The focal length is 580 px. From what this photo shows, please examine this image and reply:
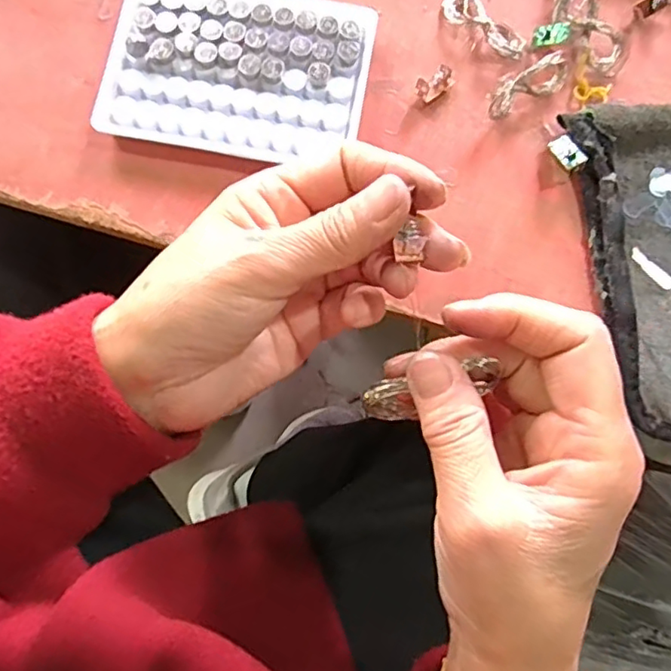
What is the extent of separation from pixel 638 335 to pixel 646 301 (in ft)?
0.059

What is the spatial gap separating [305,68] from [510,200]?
0.125m

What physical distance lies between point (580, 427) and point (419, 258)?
7.4cm

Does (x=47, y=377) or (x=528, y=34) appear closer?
(x=47, y=377)

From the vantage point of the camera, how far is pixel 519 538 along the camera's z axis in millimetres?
173

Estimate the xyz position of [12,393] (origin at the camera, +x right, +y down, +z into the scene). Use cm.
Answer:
(-10.7, 1.9, 19.1)

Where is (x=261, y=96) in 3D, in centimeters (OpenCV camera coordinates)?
(-3.7, -12.1, 29.5)

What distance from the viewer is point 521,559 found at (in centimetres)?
17.2

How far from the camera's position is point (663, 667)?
55.7 cm

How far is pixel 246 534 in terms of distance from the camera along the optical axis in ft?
1.257

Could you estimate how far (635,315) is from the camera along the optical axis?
0.912 feet

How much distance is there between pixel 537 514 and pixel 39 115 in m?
0.295

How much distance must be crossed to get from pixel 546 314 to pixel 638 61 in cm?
21.9

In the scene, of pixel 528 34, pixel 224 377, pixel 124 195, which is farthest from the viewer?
pixel 528 34

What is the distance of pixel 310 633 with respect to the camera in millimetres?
363

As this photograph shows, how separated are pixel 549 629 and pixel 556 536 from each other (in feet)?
0.098

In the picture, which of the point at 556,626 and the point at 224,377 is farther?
the point at 224,377

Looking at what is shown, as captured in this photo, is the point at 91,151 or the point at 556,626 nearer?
the point at 556,626

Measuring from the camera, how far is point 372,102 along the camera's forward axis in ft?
1.002

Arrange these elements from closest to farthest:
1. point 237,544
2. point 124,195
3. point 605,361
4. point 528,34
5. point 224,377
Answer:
point 605,361
point 224,377
point 124,195
point 528,34
point 237,544

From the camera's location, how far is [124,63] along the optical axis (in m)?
0.294

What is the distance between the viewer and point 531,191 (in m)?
0.301

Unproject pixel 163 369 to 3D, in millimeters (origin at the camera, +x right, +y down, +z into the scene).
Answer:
(-59, 11, 197)
